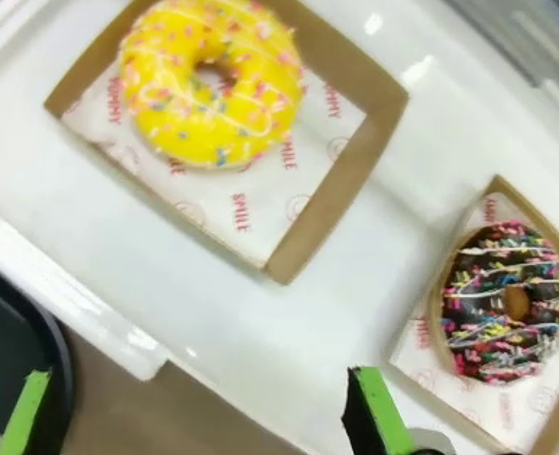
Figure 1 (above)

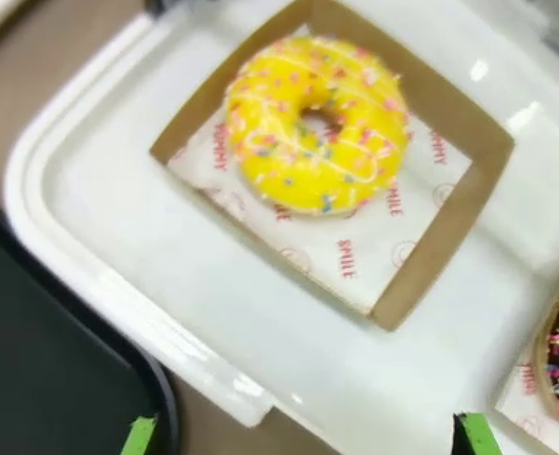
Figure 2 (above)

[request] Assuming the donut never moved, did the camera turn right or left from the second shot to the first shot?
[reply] right
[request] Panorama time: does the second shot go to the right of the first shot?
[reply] no
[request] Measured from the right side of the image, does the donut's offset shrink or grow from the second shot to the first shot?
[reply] grow
